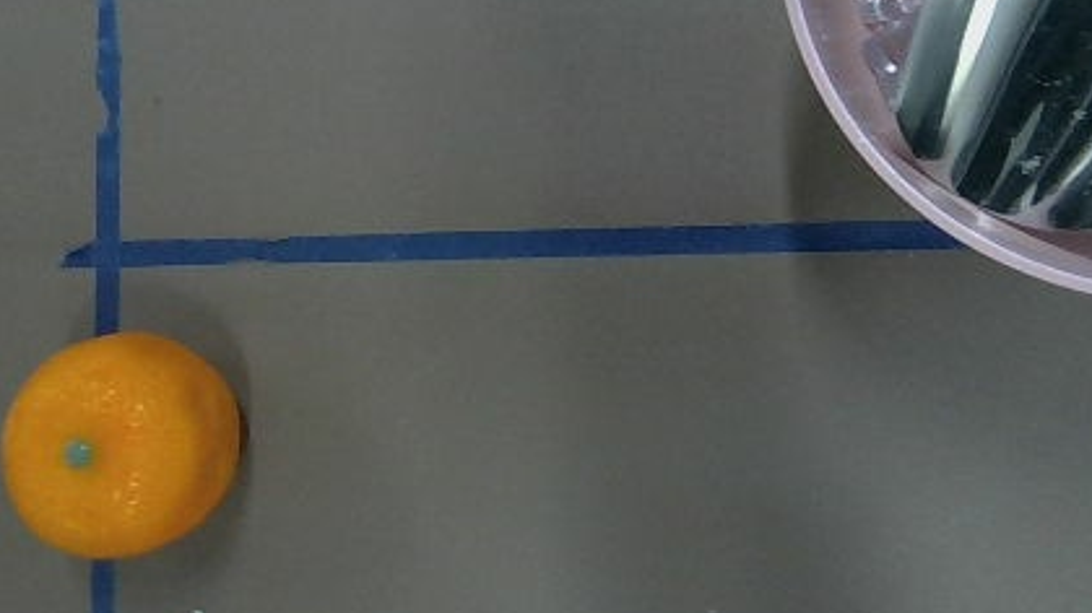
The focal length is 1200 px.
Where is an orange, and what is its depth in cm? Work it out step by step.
Location: (120, 432)
Edges: (122, 333), (122, 557)
Size in pixels = 557 - 333 = 224 px
True size ≈ 7.3 cm
Distance from the camera = focal length · true size / size in pixels = 1200 · 7.3 / 224 = 39.1 cm
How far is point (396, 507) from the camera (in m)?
0.426
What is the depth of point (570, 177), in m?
0.422
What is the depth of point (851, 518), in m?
0.399
